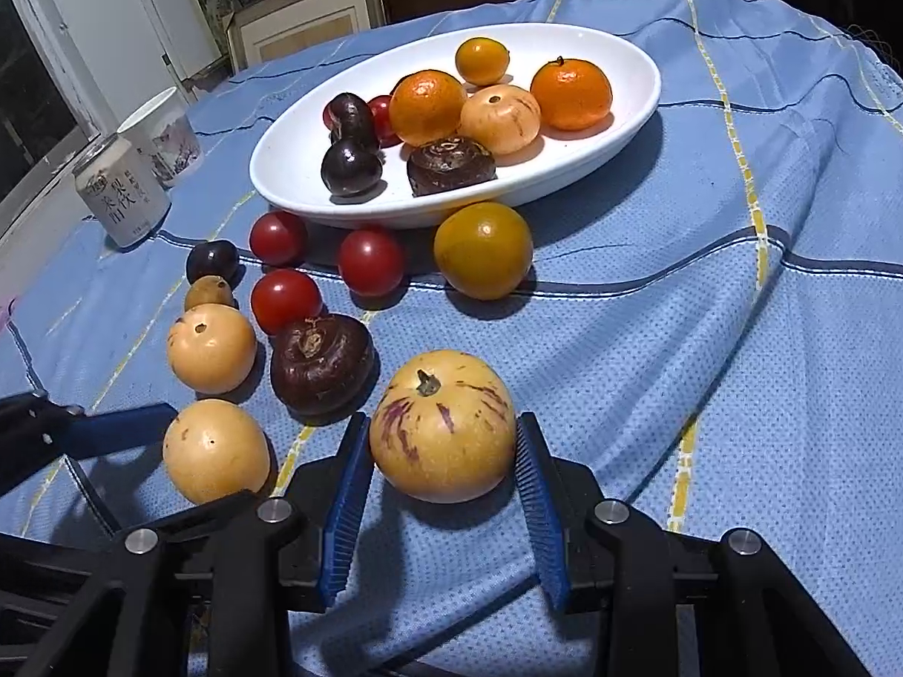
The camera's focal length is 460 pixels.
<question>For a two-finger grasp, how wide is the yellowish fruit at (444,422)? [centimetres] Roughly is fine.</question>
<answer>Roughly 4 centimetres</answer>
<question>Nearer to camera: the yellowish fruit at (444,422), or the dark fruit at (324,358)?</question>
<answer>The yellowish fruit</answer>
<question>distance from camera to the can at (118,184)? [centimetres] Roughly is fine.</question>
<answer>Roughly 29 centimetres</answer>
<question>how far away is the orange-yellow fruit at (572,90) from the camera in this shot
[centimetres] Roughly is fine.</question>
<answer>Roughly 21 centimetres</answer>
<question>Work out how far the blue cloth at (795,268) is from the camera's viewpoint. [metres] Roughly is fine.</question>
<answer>Roughly 0.15 metres</answer>
